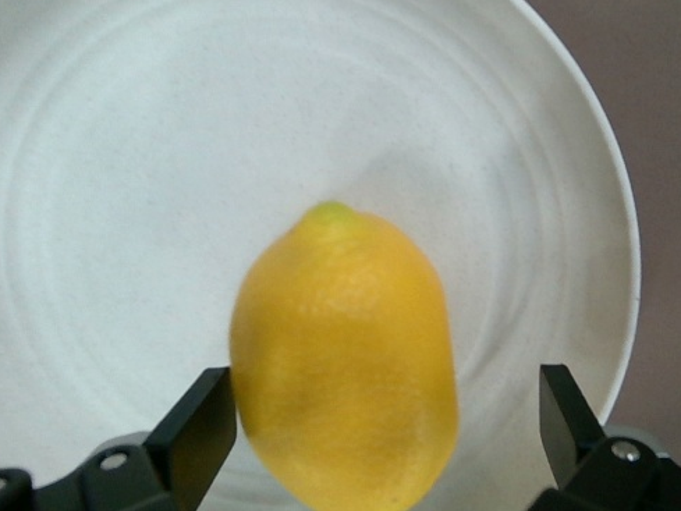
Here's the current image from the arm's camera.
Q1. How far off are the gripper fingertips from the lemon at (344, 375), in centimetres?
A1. Around 3.0 cm

